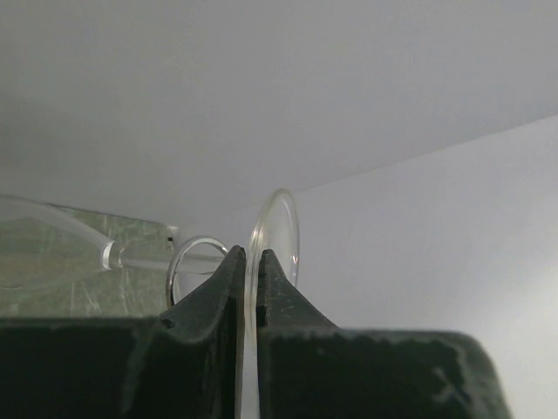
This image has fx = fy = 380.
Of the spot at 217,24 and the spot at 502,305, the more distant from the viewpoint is the spot at 502,305.
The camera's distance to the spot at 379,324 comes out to six hundred forty-seven millimetres.
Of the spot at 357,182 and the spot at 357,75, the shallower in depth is the spot at 357,75.
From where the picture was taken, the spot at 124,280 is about five hundred ninety-two millimetres away.
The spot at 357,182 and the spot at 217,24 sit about four hundred seventy-two millimetres from each other.
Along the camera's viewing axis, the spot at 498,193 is six hundred nineteen millimetres out.
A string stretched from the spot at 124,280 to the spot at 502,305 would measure six hundred millimetres.
